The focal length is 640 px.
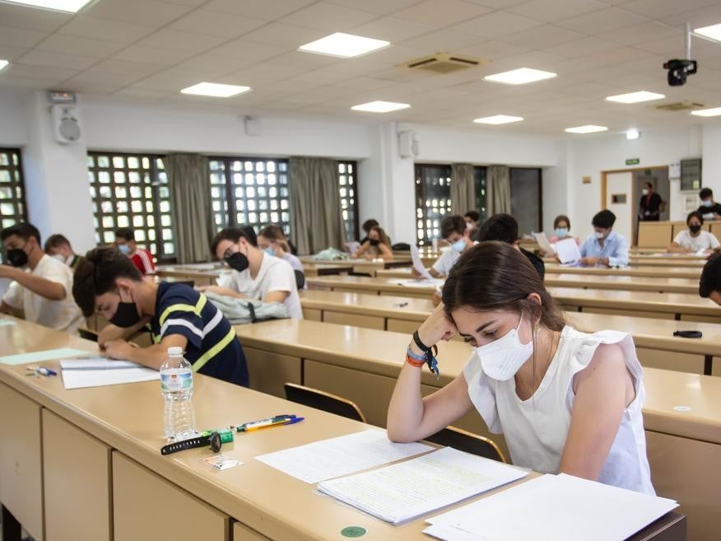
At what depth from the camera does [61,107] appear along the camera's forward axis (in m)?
7.59

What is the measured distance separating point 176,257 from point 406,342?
23.9 ft

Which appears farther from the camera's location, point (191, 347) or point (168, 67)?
point (168, 67)

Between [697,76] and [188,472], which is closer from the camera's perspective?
[188,472]

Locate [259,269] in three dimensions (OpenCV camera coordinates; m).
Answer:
(-0.59, 0.00, 3.85)

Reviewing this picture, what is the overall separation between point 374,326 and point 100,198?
6192 mm

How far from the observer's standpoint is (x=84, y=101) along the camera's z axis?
26.5 feet

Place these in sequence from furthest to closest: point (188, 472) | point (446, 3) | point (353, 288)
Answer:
point (353, 288)
point (446, 3)
point (188, 472)

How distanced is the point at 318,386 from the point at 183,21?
144 inches

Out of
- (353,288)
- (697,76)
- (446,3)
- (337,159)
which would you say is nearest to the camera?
(446,3)

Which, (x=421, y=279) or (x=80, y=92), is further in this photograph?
(x=80, y=92)

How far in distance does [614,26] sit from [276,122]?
5.63 m

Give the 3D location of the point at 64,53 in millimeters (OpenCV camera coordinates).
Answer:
(-2618, -1929, 5984)

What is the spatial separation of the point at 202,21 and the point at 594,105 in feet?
20.5

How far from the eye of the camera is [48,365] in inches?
96.3

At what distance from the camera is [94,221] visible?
8311mm

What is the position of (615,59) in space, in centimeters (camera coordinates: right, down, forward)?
(266, -220, 645)

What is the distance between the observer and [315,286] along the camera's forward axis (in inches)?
248

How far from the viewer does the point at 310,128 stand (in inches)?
400

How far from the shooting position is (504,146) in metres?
12.5

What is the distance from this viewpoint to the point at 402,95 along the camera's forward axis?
8169 mm

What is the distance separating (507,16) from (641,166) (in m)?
8.67

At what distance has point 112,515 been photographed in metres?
1.63
